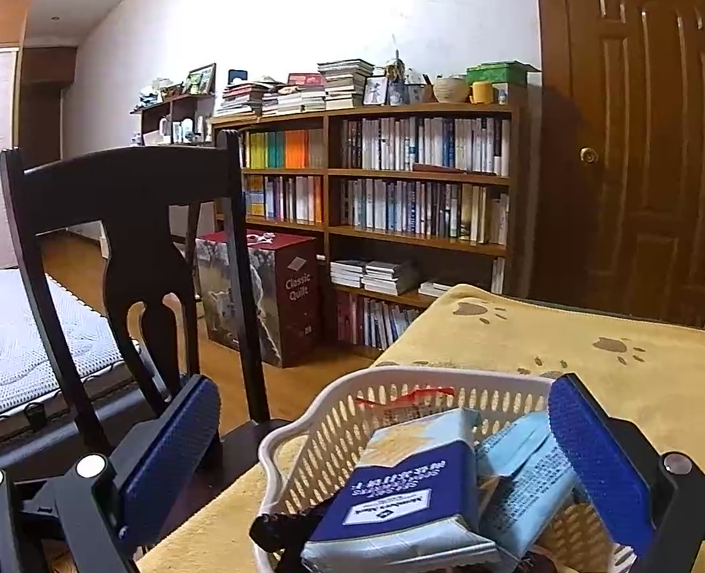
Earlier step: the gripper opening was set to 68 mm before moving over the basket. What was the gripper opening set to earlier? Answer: 68 mm
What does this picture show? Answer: A gripper is held over a white plastic basket of packets on a yellow cloth, with a dark wooden chair, a bookcase and a brown door in the room behind.
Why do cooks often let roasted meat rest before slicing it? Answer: Resting helps the meat hold on to its juices when it is cut.
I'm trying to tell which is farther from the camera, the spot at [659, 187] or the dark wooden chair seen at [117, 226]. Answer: the spot at [659, 187]
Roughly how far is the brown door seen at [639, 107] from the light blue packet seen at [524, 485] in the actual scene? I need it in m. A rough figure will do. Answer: 1.6 metres
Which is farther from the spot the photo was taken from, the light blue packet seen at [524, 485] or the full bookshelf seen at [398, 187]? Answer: the full bookshelf
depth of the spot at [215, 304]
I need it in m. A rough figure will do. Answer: 2.0 metres
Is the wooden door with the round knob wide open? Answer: No, it's closed.
